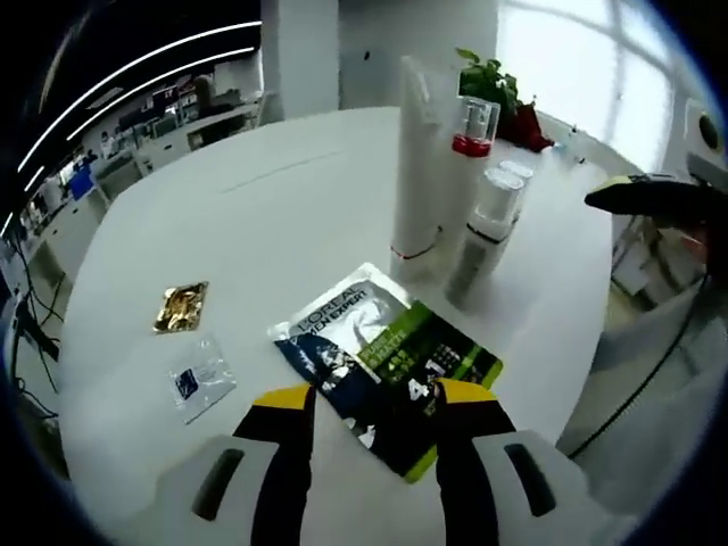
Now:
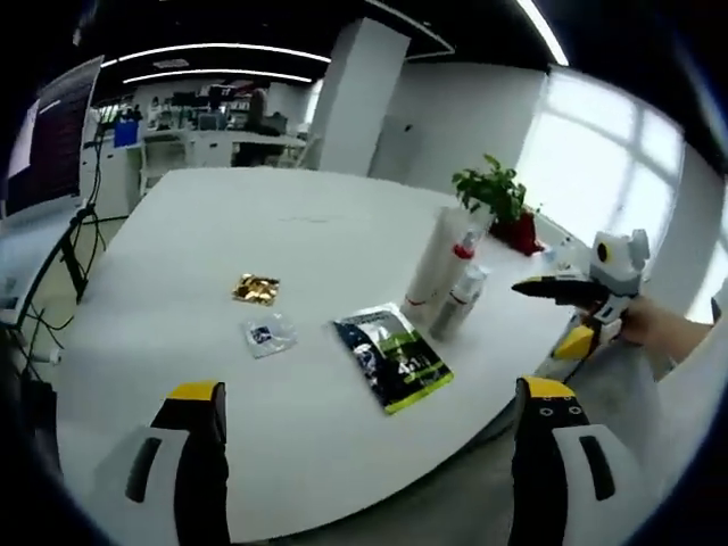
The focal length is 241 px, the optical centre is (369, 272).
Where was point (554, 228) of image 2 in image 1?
[552, 121]
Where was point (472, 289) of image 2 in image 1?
[509, 211]
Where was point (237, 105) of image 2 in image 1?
[188, 100]
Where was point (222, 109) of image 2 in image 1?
[172, 111]
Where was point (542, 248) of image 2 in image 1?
[552, 142]
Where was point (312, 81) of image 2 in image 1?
[255, 48]
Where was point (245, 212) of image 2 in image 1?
[180, 203]
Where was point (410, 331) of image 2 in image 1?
[410, 306]
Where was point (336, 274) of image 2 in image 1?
[283, 242]
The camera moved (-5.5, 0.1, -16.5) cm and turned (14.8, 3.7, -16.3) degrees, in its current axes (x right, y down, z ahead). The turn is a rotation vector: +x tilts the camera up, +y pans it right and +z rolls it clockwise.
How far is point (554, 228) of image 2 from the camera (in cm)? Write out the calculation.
In image 1: (552, 121)
Lens distortion: too large to triangulate
Depth ≈ 182.7 cm
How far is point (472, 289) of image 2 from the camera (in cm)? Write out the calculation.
In image 1: (509, 211)
Lens distortion: too large to triangulate
Depth ≈ 30.9 cm
